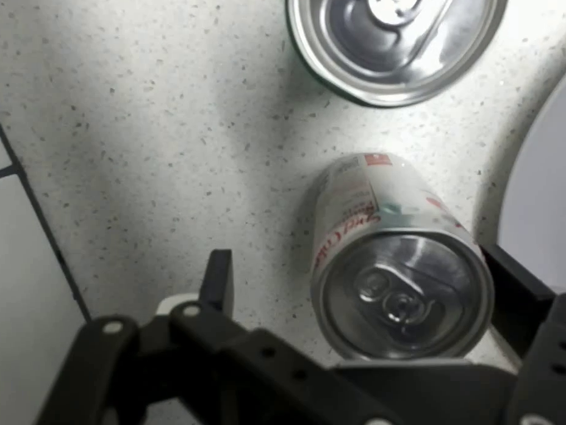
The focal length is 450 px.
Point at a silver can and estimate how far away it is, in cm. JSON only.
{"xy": [401, 279], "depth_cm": 13.8}
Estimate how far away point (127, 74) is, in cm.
22.7
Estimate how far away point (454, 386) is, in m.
0.087
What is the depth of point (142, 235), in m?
0.256
